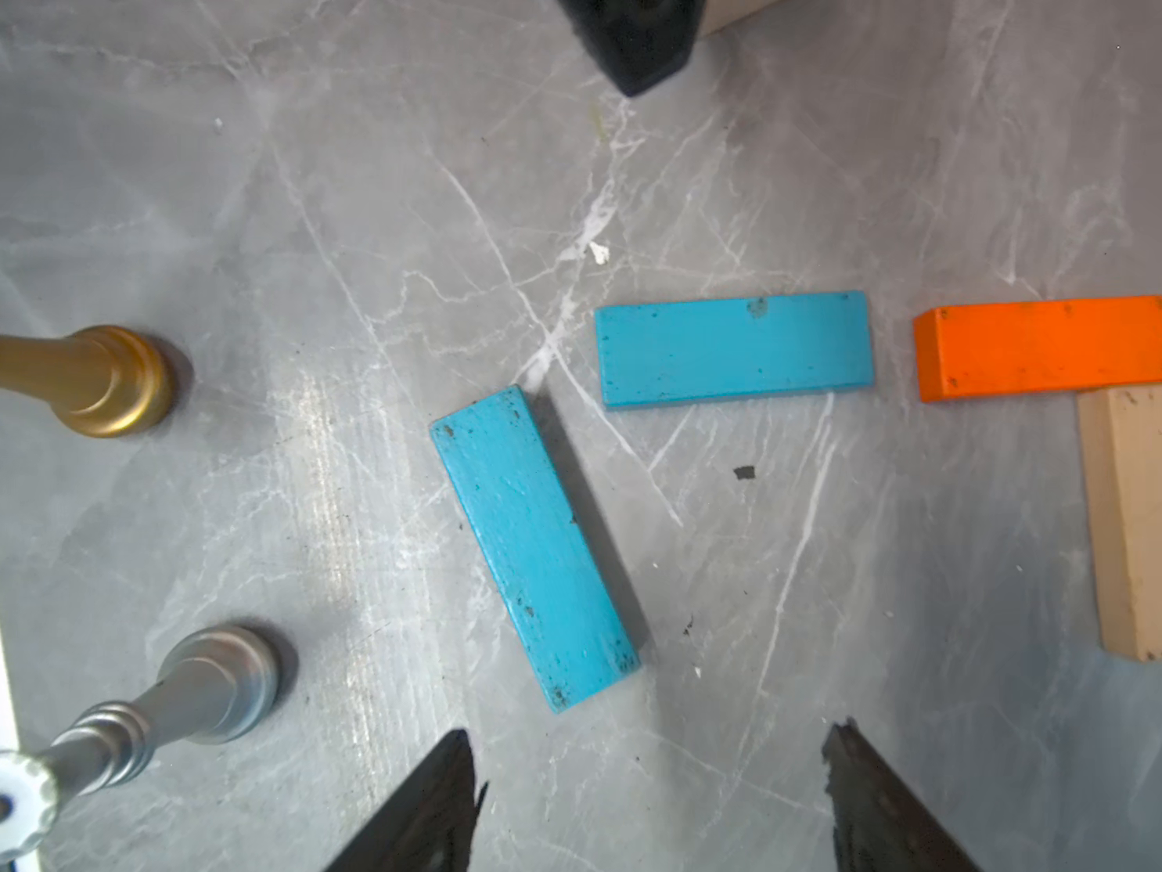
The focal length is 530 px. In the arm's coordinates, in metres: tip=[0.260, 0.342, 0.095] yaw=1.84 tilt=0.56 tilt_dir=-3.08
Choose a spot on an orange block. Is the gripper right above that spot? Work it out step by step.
Orange block: at (1045, 346)
Spot straight below the gripper: (628, 657)
Offset right in the picture ≈ 0.142 m
Offset up in the picture ≈ 0.095 m
Picture right, in the arm's axes = (cos(yaw), sin(yaw)) = (cos(1.84), sin(1.84)) = (-0.266, 0.964)
Picture up, in the arm's axes = (-sin(yaw), cos(yaw)) = (-0.964, -0.266)
Move = offset right × picture right + offset up × picture up = 0.142 × (-0.266, 0.964) + 0.095 × (-0.964, -0.266) = (-0.129, 0.112) m
Target = tip + move = (0.260, 0.342) + (-0.129, 0.112) = (0.131, 0.454) m
Length of the move = √((-0.129)² + 0.112²) = 0.171 m
Lined up (within 0.02 m)? 0.171 ≥ 0.02, so no
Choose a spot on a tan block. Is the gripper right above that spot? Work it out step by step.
Tan block: at (1142, 520)
Spot straight below the gripper: (628, 657)
Offset right in the picture ≈ 0.178 m
Offset up in the picture ≈ 0.039 m
Picture right, in the arm's axes = (cos(yaw), sin(yaw)) = (cos(1.84), sin(1.84)) = (-0.266, 0.964)
Picture up, in the arm's axes = (-sin(yaw), cos(yaw)) = (-0.964, -0.266)
Move = offset right × picture right + offset up × picture up = 0.178 × (-0.266, 0.964) + 0.039 × (-0.964, -0.266) = (-0.085, 0.161) m
Target = tip + move = (0.260, 0.342) + (-0.085, 0.161) = (0.175, 0.503) m
Length of the move = √((-0.085)² + 0.161²) = 0.182 m
Lined up (within 0.02 m)? 0.182 ≥ 0.02, so no
